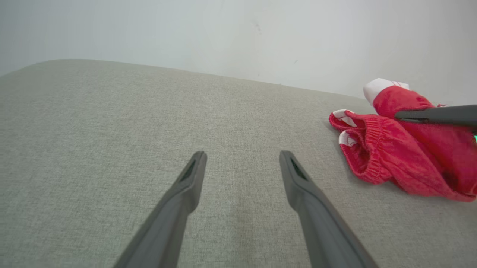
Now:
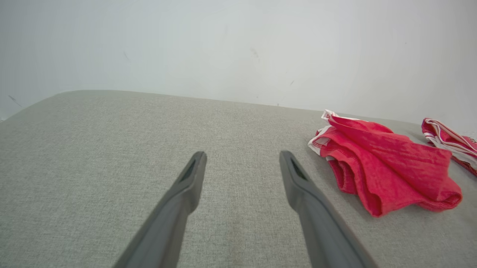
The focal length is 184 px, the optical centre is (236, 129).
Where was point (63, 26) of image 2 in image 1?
out of view
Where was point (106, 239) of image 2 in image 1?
[73, 232]
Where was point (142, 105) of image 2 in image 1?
[129, 76]
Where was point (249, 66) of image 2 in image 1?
[251, 39]
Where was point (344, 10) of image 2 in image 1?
out of view
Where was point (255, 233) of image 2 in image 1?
[252, 229]
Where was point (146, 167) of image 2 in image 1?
[127, 146]
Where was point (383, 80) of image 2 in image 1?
[393, 63]
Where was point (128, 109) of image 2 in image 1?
[112, 80]
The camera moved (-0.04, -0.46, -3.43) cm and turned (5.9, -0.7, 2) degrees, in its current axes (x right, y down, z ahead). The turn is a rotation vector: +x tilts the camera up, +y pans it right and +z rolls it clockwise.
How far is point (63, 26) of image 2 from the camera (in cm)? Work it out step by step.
Same point in image 1: out of view, so can't triangulate
Depth by eye ≈ 53.7 cm
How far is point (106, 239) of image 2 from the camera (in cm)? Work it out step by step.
Same point in image 1: (73, 232)
Lens distortion: too large to triangulate
Depth by eye ≈ 14.8 cm
